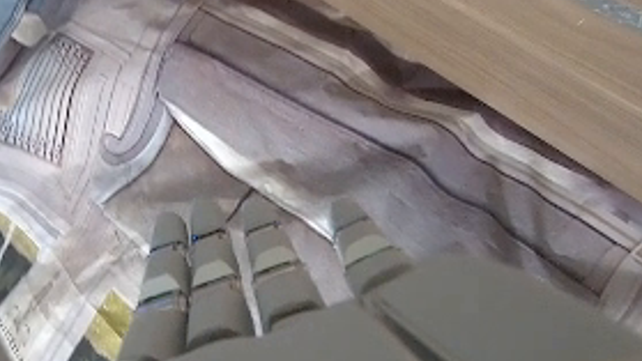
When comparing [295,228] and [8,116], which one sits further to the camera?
[8,116]

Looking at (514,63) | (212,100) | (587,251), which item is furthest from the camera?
(212,100)

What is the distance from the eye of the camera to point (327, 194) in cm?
62.9

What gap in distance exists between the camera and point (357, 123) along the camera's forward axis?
646 millimetres

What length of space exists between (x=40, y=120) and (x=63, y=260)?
7.94 inches

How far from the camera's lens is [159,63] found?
2.210ft

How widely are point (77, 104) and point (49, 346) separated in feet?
1.053

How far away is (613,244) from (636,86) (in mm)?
229

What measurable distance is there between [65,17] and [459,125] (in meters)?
0.569

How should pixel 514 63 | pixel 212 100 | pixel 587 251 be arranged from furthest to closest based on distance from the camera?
1. pixel 212 100
2. pixel 587 251
3. pixel 514 63

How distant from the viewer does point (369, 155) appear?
64.6 cm

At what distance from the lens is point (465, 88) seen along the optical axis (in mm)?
640

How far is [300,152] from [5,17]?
581 millimetres

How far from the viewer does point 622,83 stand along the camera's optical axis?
43.7cm

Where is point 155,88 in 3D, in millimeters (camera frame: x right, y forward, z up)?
(-226, 681, 117)

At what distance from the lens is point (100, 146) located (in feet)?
2.351

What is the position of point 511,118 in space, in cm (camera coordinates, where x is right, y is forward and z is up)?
(19.1, 64.1, 5.8)

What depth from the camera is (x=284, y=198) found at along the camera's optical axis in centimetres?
63.7

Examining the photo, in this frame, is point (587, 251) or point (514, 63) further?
point (587, 251)

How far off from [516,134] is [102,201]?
522 millimetres

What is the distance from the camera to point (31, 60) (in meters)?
0.722

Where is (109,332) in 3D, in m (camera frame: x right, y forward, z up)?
(-0.268, 0.606, -0.178)

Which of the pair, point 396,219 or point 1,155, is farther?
point 1,155
